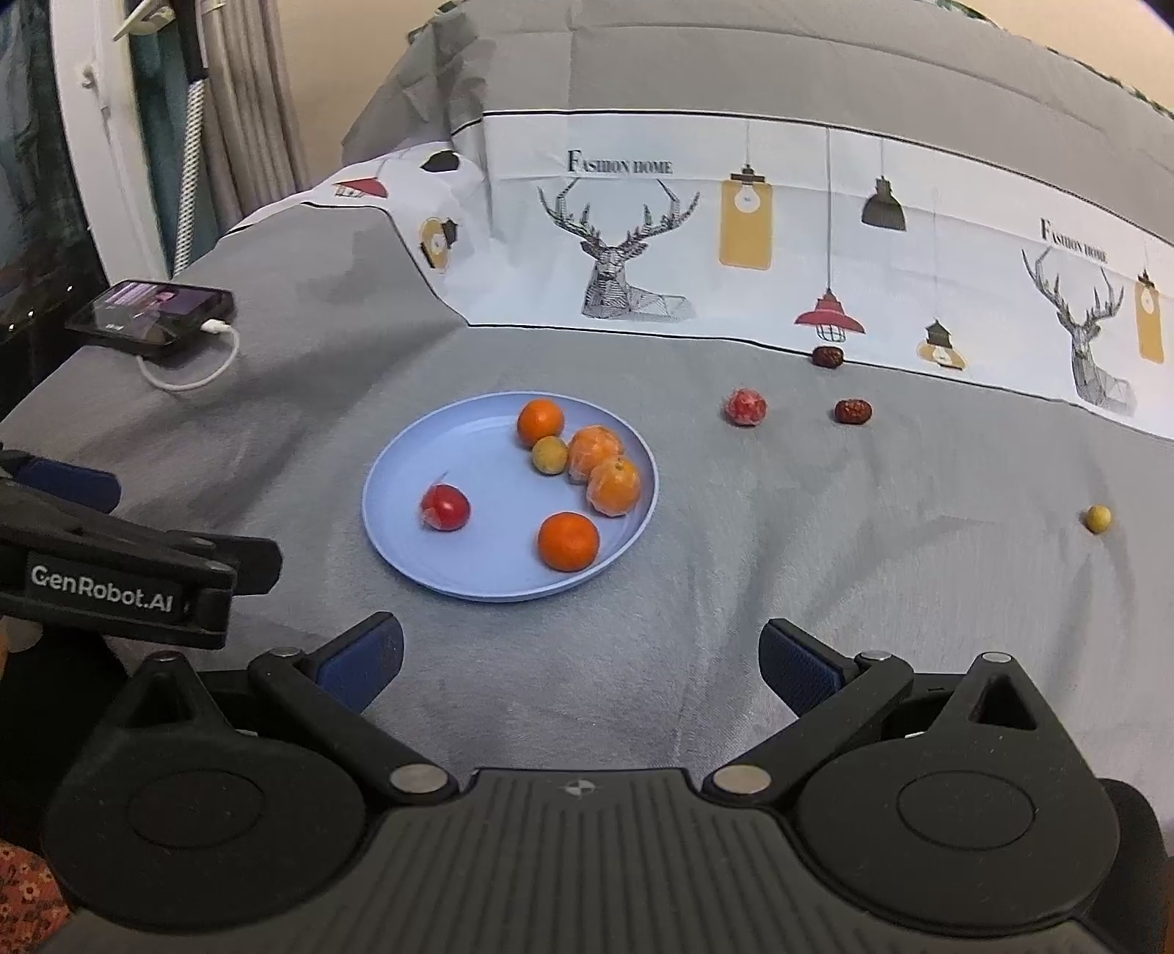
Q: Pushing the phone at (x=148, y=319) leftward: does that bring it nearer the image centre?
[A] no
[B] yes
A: [A] no
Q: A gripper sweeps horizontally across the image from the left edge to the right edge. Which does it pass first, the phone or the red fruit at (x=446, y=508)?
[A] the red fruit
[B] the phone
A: [B] the phone
